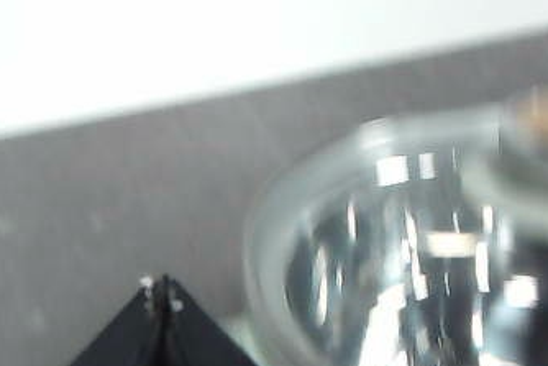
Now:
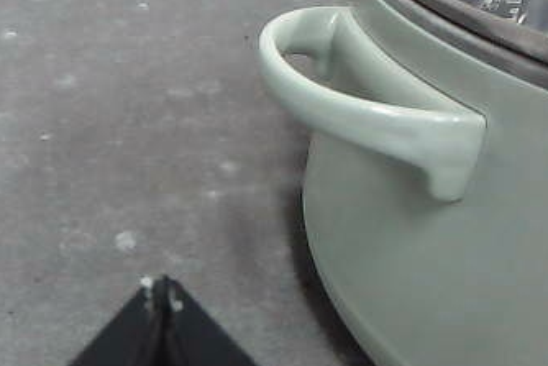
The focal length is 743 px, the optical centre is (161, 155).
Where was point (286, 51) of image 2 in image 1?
out of view
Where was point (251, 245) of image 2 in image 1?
out of view
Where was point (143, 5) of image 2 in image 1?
[97, 223]
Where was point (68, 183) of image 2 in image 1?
out of view
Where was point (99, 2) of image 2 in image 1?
[57, 225]
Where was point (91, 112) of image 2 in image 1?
[61, 354]
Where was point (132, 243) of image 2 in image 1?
out of view
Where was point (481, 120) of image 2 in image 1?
out of view
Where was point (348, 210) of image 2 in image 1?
out of view
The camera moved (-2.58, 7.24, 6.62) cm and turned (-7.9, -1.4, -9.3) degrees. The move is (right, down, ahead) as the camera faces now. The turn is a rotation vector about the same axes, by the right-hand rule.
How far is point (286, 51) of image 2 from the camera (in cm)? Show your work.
In image 1: out of view, so can't triangulate
Depth ≈ 21.9 cm
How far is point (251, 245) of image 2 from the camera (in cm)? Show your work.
In image 1: out of view, so can't triangulate
Depth ≈ 32.1 cm
